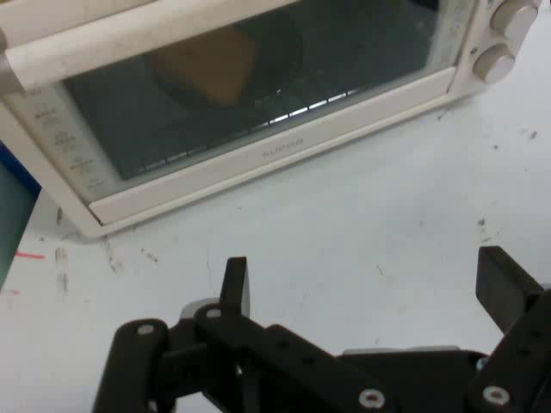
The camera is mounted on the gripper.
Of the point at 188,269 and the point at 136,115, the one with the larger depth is the point at 188,269.
